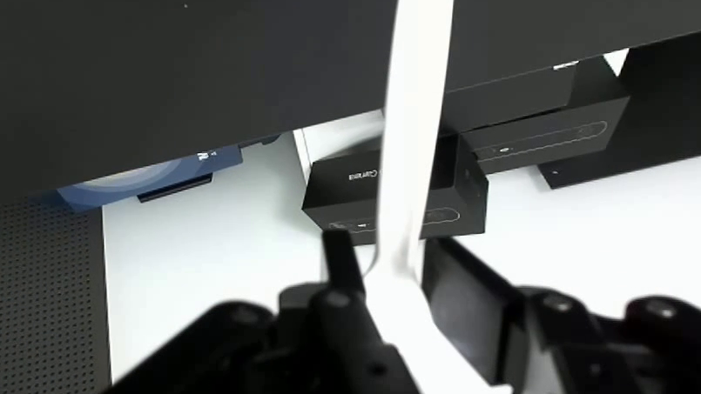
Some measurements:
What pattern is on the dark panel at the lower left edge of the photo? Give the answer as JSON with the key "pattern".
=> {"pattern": "rows of small dots"}
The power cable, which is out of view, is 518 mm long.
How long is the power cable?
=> 518 mm
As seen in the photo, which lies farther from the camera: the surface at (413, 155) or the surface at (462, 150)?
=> surface at (462, 150)
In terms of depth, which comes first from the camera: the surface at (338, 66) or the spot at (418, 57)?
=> spot at (418, 57)
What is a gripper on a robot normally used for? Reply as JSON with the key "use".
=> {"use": "grasping and holding objects"}
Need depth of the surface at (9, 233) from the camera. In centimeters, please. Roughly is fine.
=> 88
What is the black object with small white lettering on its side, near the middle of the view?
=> It is a black box, which looks like product packaging.
